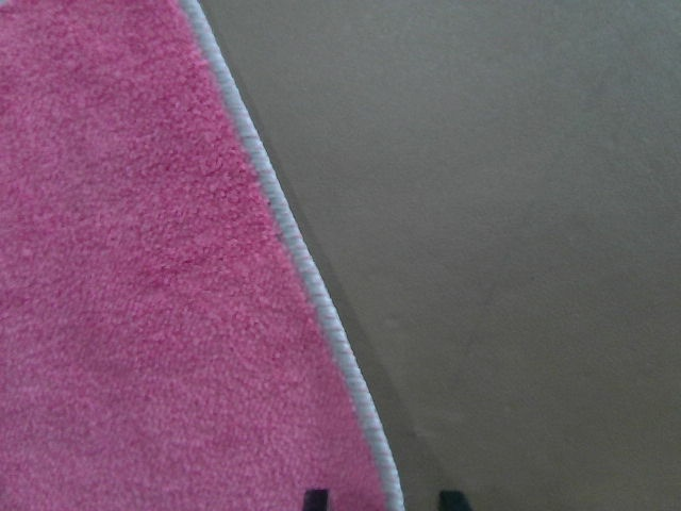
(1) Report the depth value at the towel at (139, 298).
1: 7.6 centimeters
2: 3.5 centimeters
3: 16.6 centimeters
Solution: 3
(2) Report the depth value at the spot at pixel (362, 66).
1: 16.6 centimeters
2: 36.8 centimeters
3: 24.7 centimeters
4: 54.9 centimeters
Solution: 1
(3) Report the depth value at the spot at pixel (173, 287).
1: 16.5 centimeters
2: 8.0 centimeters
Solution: 1
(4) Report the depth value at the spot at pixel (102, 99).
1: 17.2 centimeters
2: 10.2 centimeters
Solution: 1
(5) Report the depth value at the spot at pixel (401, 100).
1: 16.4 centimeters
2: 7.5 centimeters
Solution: 1
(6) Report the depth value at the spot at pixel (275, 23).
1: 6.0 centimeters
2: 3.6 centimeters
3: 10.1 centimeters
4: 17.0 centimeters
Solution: 4
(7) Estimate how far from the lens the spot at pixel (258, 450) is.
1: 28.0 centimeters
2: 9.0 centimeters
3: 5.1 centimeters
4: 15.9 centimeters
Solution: 4
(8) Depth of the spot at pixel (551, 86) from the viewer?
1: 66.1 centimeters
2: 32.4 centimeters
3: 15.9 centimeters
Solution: 3
